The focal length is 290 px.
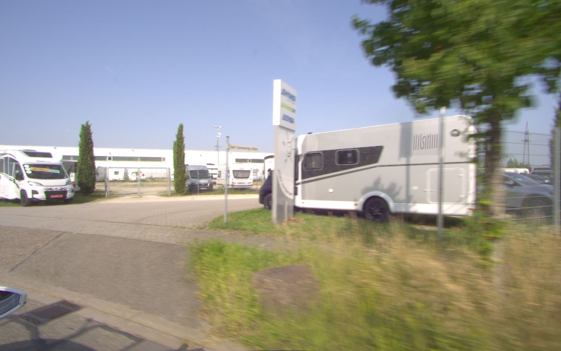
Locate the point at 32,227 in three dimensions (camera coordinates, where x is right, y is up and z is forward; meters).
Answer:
(-7.07, -1.27, 8.17)

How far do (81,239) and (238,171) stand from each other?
756 inches

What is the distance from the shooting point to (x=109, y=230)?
7.83 m

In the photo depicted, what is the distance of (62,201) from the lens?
16.0m

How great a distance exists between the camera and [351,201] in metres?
8.78

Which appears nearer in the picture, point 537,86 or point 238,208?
point 537,86

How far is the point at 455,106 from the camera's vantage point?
7.87ft

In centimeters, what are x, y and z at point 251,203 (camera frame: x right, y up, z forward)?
(-147, -110, 1439)

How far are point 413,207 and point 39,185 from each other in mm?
16648

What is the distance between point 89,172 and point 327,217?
17.7m

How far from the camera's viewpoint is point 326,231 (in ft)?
22.5

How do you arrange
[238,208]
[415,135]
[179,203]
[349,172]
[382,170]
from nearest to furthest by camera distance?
1. [415,135]
2. [382,170]
3. [349,172]
4. [238,208]
5. [179,203]

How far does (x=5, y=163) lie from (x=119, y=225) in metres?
14.0

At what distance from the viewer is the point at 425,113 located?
2538mm

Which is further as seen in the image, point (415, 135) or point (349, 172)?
point (349, 172)

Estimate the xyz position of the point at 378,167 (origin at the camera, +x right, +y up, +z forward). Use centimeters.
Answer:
(282, 37, 831)

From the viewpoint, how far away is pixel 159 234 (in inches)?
282

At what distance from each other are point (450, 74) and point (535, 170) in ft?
17.3

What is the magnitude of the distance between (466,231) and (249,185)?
20.5m

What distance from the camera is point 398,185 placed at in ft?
26.2

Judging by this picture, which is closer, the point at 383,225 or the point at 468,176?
the point at 468,176

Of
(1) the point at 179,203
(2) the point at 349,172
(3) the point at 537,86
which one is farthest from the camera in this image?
(1) the point at 179,203

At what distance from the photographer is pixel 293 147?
29.8ft
